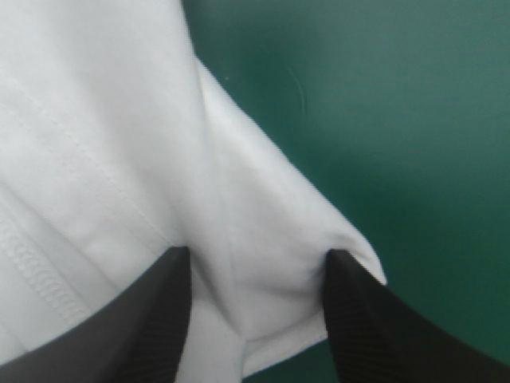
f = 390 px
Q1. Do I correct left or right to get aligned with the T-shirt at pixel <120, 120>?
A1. left

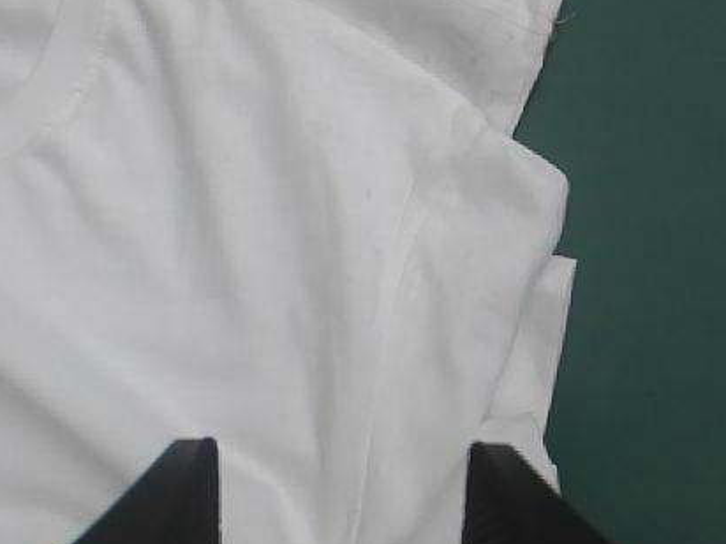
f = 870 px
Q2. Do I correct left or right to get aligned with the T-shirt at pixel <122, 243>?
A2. left

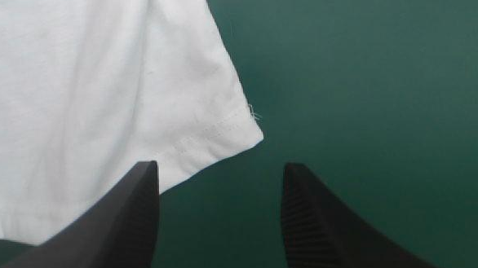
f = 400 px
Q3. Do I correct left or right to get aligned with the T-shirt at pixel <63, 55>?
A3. left

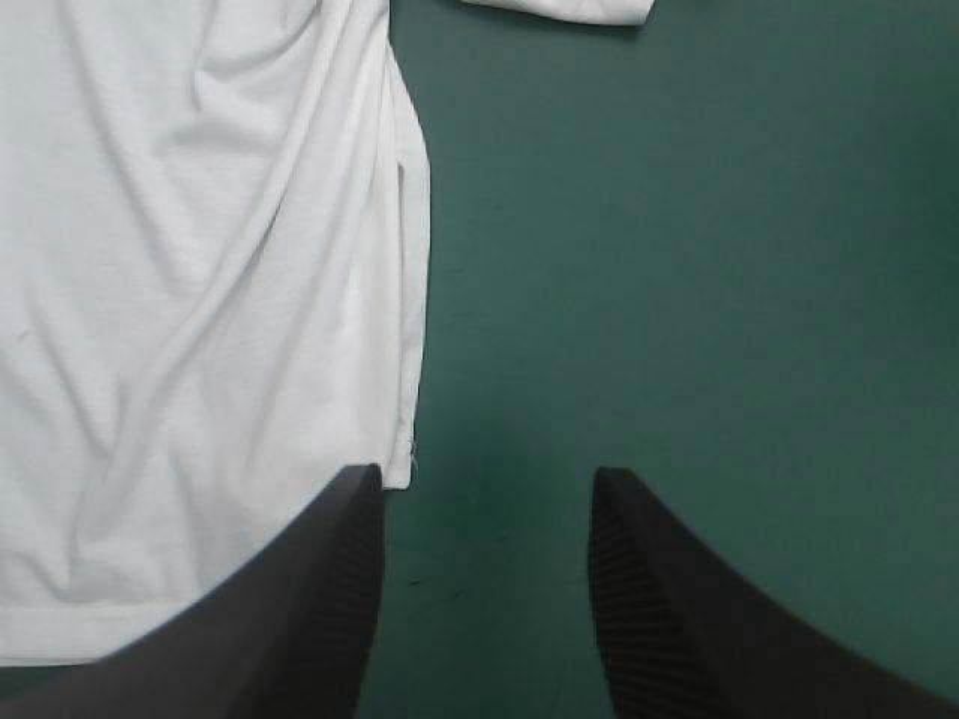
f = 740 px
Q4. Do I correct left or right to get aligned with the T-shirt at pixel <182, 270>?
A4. left

